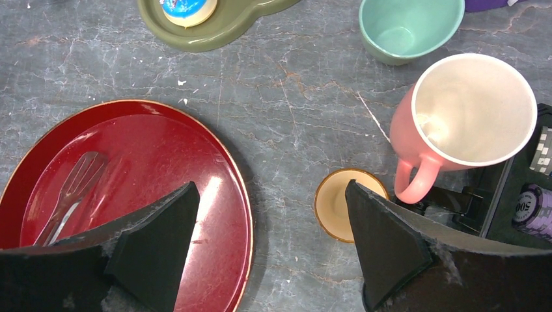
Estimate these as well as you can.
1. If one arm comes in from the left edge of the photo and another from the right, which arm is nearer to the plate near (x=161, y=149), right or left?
left
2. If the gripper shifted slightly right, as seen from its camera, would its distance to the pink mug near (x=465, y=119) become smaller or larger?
smaller
